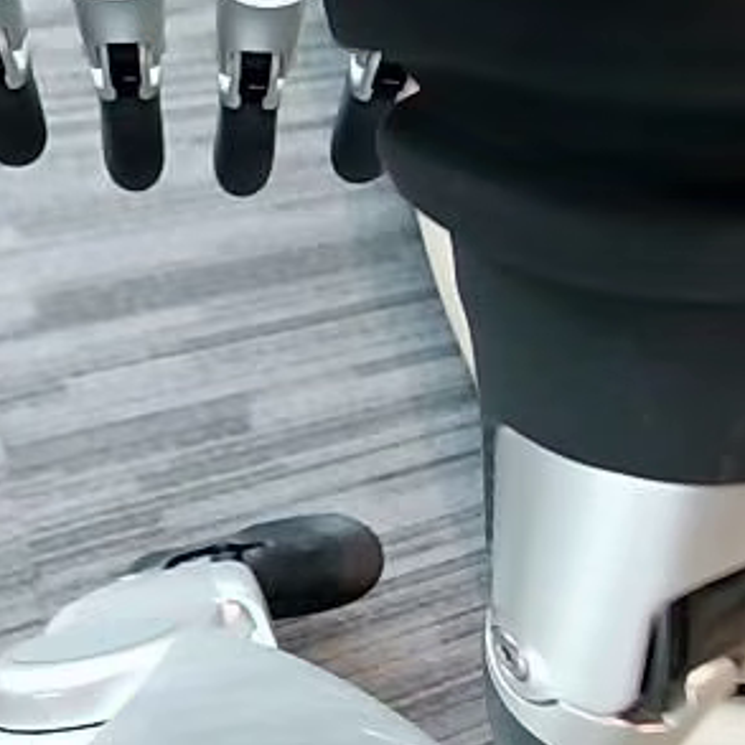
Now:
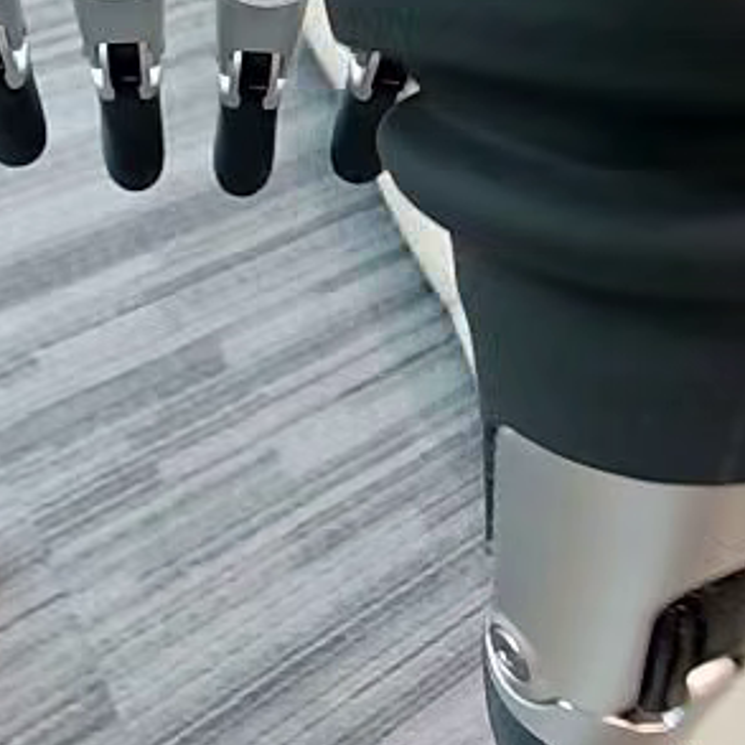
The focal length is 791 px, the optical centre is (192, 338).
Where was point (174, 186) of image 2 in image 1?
[229, 246]
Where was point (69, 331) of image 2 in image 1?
[102, 365]
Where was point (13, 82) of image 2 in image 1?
on the gripper
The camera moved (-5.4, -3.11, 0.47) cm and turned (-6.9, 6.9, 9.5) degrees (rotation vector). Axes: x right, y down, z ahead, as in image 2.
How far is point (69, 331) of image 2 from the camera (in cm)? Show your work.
In image 1: (102, 365)
Lens distortion: small
Corrected for the turn = (102, 365) rotated by (6.9, -6.9, -9.5) degrees = (2, 292)
Disparity in x = 2 - 69 = -67 px
Pixels from centre = 2 - 192 = -190 px
Depth = (focal length * move right - pixels from centre * move ahead) / disparity = (791 * (-5.4) - (-190) * 0.47) / (-67) = (-4271.4 - (-89.3)) / (-67) = -4182.1 / (-67) = 62.4 cm
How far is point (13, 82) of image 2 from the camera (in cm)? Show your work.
In image 1: it moves with the camera, so can't triangulate
Depth: about 16.4 cm
